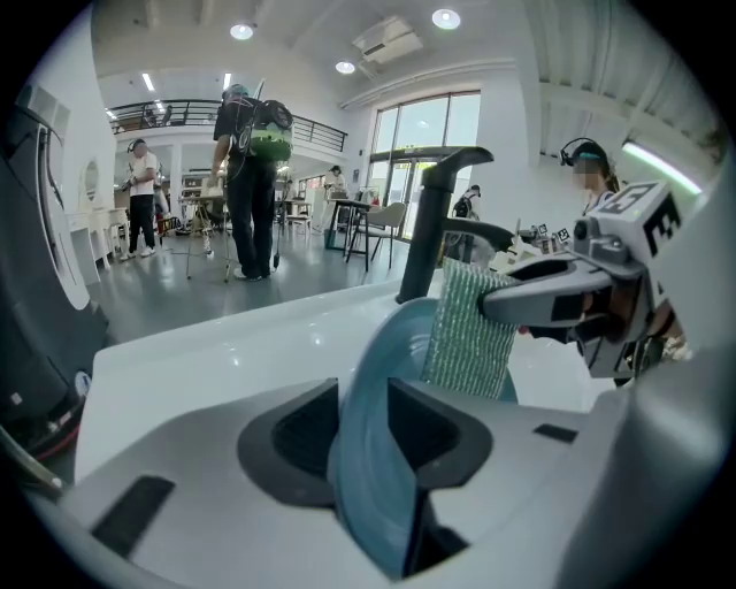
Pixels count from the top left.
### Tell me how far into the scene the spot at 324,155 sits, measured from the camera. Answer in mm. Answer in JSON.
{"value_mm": 4918}

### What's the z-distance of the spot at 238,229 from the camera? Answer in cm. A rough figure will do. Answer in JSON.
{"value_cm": 105}

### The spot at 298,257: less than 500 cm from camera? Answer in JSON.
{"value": true}

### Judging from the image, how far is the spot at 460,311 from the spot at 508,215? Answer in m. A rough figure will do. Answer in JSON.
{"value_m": 3.94}

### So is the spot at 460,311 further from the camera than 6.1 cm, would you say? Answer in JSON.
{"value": true}

